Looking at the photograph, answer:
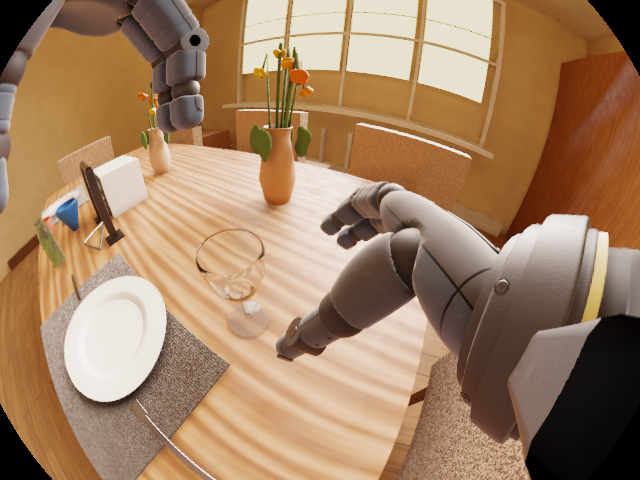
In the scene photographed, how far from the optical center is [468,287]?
0.143 ft

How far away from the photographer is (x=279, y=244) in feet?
1.60

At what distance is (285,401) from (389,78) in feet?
8.95

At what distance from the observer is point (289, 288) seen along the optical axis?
39.4 cm

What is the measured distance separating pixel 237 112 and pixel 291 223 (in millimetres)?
1180

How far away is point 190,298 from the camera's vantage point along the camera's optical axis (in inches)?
13.57

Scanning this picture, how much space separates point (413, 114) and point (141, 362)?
273.0 centimetres

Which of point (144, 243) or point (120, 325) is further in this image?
point (144, 243)

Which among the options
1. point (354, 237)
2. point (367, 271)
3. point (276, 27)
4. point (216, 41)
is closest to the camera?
point (367, 271)

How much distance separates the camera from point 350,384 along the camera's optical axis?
261 mm

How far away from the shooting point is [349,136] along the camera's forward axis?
2.29 m

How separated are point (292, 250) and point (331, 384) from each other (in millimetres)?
293

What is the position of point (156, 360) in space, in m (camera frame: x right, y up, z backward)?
(-0.244, -0.180, -0.222)

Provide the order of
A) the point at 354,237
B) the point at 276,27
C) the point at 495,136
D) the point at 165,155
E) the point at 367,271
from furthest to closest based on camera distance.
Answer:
the point at 276,27, the point at 495,136, the point at 165,155, the point at 354,237, the point at 367,271

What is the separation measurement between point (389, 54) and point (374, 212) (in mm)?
2523

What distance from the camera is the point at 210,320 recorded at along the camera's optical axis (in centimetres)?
31.8

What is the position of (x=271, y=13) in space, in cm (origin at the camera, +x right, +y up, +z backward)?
(-63.9, 298.5, -167.3)

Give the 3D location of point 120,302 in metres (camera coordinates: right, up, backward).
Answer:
(-0.397, -0.124, -0.288)

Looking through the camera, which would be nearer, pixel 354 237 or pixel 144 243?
pixel 354 237

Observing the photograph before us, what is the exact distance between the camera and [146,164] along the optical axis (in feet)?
3.05

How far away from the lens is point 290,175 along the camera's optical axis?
22.53 inches

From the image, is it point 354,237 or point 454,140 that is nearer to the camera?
point 354,237

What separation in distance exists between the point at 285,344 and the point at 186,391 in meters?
0.25
